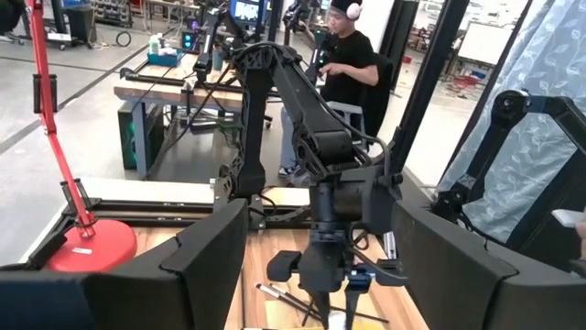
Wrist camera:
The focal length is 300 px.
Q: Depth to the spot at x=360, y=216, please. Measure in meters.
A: Estimated at 0.358 m.
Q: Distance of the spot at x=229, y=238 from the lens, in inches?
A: 3.3 in from the camera.
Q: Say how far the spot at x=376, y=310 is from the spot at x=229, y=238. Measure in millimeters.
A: About 620 mm, straight-line.
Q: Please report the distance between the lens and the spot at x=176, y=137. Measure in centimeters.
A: About 294.0 cm.
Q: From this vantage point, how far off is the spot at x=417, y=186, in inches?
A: About 114.2 in.
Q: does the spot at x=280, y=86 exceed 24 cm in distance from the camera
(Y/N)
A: Y
